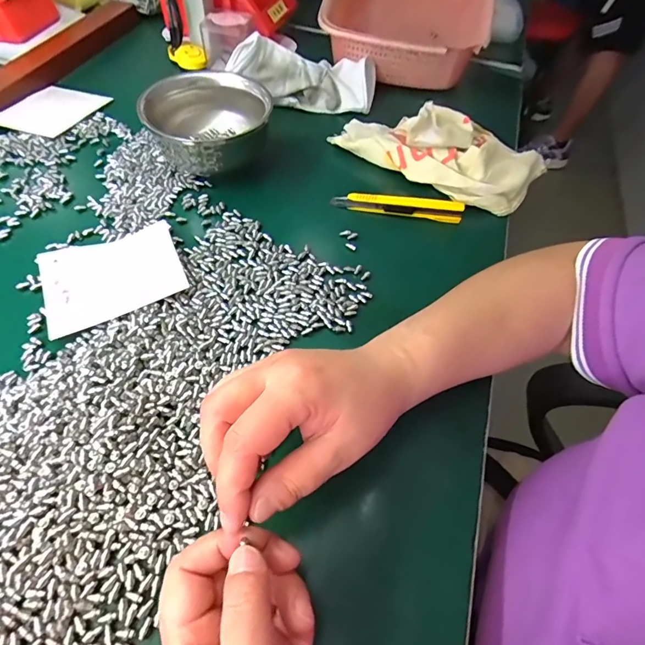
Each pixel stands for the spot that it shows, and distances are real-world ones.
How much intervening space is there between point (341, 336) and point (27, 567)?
244 mm

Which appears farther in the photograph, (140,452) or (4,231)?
(4,231)

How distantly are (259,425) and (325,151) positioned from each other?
0.386 meters

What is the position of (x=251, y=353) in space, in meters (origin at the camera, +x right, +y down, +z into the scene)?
(-0.055, 0.024, 0.315)

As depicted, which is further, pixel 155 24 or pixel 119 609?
pixel 155 24

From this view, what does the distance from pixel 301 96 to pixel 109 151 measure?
23.9 centimetres

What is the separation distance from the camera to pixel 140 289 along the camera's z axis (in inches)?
13.23

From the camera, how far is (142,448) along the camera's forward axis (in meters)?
0.262

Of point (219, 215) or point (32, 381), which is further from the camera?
point (219, 215)

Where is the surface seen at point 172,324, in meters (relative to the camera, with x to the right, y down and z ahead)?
(-0.118, 0.002, 0.320)

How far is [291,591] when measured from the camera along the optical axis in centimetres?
19.5

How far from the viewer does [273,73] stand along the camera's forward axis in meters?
0.494

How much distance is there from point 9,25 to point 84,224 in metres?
0.364

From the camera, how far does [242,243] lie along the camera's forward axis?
0.382 metres

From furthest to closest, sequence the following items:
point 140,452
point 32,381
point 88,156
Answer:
point 88,156
point 32,381
point 140,452

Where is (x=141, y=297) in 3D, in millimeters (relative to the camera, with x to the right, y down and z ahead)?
(-147, -20, 331)

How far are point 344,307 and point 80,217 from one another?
27.1cm

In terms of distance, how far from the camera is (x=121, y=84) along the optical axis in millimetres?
532

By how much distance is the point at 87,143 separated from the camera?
0.459 meters

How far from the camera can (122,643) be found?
8.39 inches

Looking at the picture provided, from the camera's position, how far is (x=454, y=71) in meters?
0.531

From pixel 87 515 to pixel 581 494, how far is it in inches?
11.74

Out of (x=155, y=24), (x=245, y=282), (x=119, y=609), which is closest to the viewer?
(x=119, y=609)
